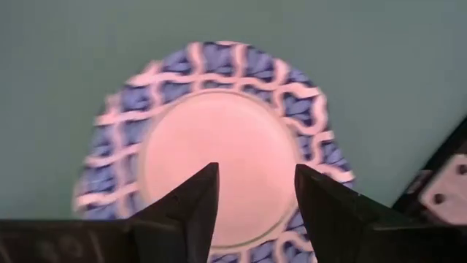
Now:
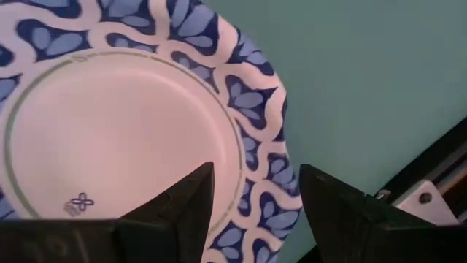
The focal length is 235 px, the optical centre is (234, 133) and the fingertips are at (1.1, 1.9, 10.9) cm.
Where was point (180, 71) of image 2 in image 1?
[245, 98]
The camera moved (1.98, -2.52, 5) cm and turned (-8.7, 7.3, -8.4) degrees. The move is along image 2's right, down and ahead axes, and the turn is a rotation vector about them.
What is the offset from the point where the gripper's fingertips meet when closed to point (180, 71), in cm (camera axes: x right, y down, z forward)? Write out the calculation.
In image 1: (245, 98)
Lens distortion: small
Without the rotation = (245, 98) rotated by (8.7, -7.3, 8.4) degrees = (223, 60)
Shift in x = 223 - 180 = 43 px
Pixels from centre = 223 - 234 = -11 px
Depth = (focal length * move right - pixels from centre * move ahead) / shift = (235 * 1.98 - (-11) * 5) / 43 = (465.3 - (-55)) / 43 = 520.3 / 43 = 12.1 cm
Right of the camera = (x - centre x) * depth / focal length = (180 - 234) * 12.1 / 235 = -2.8 cm
Down from the camera = (y - centre y) * depth / focal length = (71 - 133) * 12.1 / 235 = -3.2 cm
From the fingertips = (right, down, depth) - fingertips = (-2.8, -3.2, 12.1) - (1.1, 1.9, 10.9) = (-3.9, -5.1, 1.2) cm
Would the fingertips close on that exact spot? no
